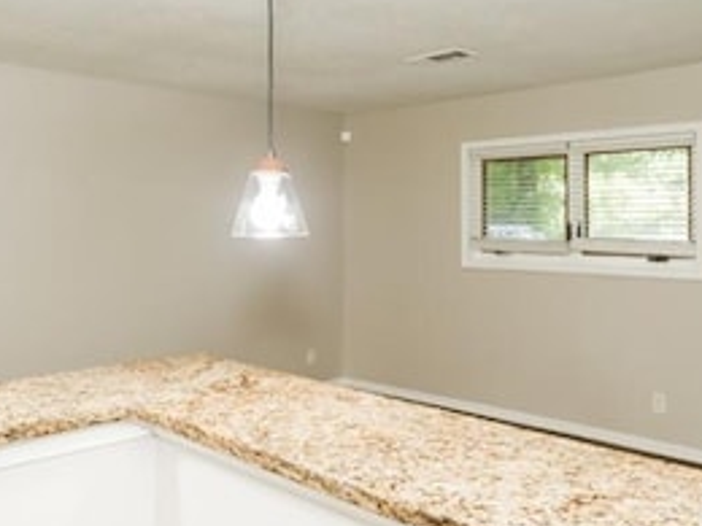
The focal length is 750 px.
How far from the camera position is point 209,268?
5537 millimetres

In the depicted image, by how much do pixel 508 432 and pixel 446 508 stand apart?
43cm

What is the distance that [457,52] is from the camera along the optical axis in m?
4.06

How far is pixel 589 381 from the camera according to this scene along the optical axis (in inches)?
194

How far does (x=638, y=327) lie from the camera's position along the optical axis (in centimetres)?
466

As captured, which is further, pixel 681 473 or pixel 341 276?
pixel 341 276

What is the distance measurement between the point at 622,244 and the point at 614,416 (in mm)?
1116

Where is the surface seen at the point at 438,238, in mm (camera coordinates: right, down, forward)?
(696, -201, 5777)

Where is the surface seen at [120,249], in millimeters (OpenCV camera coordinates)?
(-1502, -105, 5054)

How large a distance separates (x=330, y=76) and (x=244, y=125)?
112cm

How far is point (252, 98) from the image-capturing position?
18.4 ft

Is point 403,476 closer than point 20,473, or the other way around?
point 403,476

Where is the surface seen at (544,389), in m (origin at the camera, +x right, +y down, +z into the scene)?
(1.35, 0.87, 5.20)

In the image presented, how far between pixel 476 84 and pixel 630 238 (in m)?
1.45

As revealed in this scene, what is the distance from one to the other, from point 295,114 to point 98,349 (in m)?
2.31

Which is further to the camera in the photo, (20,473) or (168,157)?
(168,157)

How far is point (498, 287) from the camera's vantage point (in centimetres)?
542

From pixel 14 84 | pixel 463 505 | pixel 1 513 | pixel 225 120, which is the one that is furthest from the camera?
pixel 225 120

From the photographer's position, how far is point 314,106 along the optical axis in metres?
5.92

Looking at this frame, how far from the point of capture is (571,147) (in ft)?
16.3

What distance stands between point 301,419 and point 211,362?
77 centimetres

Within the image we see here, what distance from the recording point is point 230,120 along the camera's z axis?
5.56 meters

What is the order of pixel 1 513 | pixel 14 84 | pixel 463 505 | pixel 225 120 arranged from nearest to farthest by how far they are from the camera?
pixel 463 505
pixel 1 513
pixel 14 84
pixel 225 120
